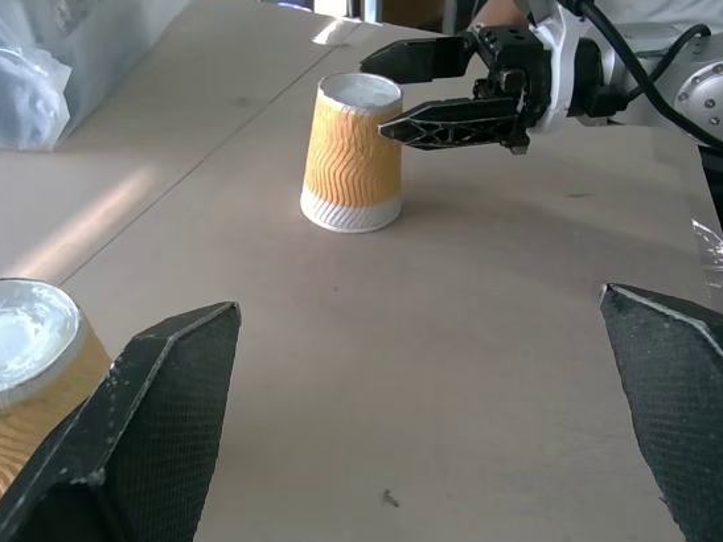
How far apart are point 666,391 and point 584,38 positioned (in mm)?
271

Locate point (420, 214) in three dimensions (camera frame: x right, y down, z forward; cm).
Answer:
(4.3, -4.0, 37.4)

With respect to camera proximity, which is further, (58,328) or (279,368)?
(279,368)

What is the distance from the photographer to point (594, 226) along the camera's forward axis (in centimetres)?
37.9

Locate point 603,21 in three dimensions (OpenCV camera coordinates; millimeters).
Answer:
(128, -132, 273)

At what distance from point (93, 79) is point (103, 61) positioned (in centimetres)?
2.3

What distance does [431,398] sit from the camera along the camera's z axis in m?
0.253

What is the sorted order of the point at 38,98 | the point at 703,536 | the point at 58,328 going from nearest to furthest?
the point at 703,536 < the point at 58,328 < the point at 38,98

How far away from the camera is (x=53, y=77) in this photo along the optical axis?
0.354 metres

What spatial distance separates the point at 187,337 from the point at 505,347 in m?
0.233

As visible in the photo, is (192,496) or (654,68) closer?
(192,496)

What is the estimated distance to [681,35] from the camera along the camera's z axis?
12.14 inches

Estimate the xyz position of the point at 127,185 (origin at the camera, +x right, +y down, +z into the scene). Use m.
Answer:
(-0.167, -0.061, 0.377)

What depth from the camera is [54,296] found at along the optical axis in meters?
0.178

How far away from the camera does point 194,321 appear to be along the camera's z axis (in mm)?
83

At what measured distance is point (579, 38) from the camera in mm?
287

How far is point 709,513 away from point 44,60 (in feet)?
1.388

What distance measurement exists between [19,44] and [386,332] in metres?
0.315

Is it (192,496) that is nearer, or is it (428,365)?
(192,496)

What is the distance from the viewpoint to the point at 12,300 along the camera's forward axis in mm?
175

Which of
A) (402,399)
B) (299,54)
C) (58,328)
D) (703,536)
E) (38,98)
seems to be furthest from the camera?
(299,54)

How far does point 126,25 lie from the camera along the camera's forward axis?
18.73 inches

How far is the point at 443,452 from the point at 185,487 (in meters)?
0.177
